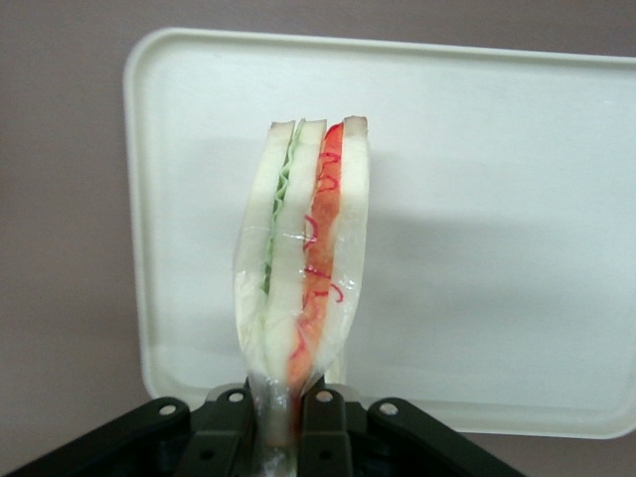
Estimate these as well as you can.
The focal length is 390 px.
### Give me the range from the camera to the wrapped sandwich located at (303,268). Measure in centimetres. No need to be exact.
14

### When you look at this photo, can you tell me which of the two, the spot at pixel (93,318) or the spot at pixel (90,101), is positioned farther away from the camera that took it?
spot at pixel (93,318)

### Give the range difference of the spot at pixel (27,317) relative to the spot at pixel (550,58). Measure in centimetres. No need to be exact.
5

### How far is the spot at pixel (197,74) from me, looking through this camera, in centimetres? No need to be exact.
24

